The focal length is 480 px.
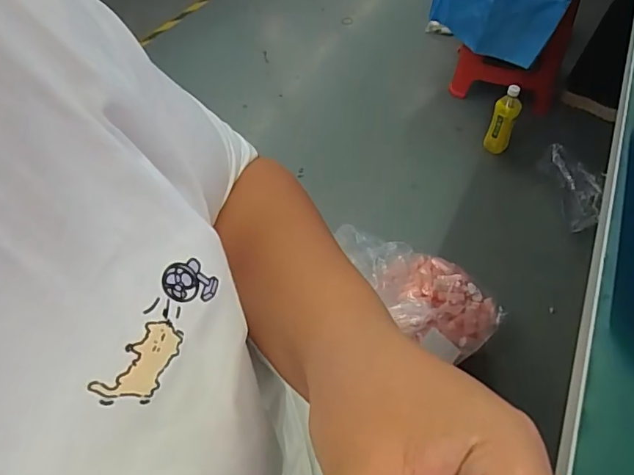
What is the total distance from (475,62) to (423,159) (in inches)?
14.75

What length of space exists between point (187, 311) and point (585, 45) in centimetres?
158.2

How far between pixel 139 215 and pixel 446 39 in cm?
191.2

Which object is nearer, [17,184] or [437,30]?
[17,184]

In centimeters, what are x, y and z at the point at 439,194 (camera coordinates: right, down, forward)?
(43.2, -15.7, 165.8)

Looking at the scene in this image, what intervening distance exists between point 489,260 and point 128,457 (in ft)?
4.917

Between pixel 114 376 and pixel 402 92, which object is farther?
pixel 402 92

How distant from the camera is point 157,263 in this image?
0.689 ft

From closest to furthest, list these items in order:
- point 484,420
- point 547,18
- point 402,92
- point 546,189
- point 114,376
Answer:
point 484,420 < point 114,376 < point 547,18 < point 546,189 < point 402,92

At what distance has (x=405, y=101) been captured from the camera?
1.705 m

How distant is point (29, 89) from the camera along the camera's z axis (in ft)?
0.577

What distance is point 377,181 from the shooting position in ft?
5.752

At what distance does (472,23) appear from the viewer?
1338mm

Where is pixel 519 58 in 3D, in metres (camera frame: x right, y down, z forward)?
(0.600, -0.534, 1.335)

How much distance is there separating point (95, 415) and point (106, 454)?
15 mm

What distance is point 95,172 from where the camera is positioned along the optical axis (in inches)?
7.63

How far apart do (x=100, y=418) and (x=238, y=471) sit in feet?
0.251

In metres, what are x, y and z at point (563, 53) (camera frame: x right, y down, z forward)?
(0.781, -0.582, 1.415)

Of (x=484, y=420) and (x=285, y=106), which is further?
(x=285, y=106)

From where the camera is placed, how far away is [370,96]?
1735 mm

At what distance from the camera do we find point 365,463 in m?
0.178

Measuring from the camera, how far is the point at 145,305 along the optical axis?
206mm

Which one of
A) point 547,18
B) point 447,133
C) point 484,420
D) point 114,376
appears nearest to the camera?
point 484,420
